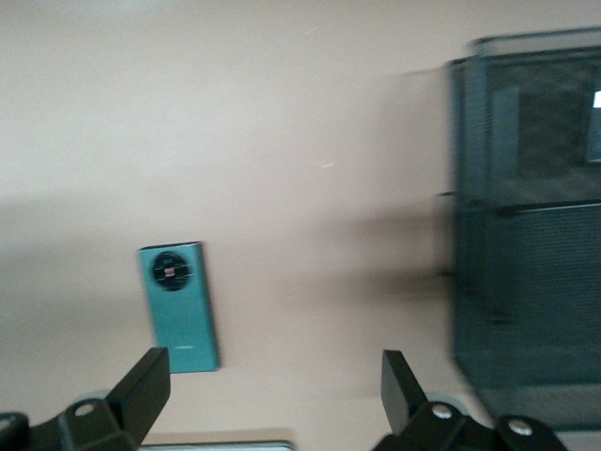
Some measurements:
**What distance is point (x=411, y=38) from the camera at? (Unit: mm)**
In this image, the depth of point (x=411, y=38) is roughly 368 millimetres.

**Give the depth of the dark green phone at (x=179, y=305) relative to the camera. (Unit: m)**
The estimated depth of the dark green phone at (x=179, y=305) from the camera is 0.422 metres.

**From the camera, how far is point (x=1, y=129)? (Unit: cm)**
The camera is separated from point (x=1, y=129) by 40.8 centimetres.

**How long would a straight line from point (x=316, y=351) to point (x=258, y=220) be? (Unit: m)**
The actual distance between point (x=316, y=351) and point (x=258, y=220) is close to 0.170 metres.

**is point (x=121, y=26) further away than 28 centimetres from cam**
yes

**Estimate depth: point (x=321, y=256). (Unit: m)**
The distance from the camera to point (x=321, y=256) is 0.410 metres.

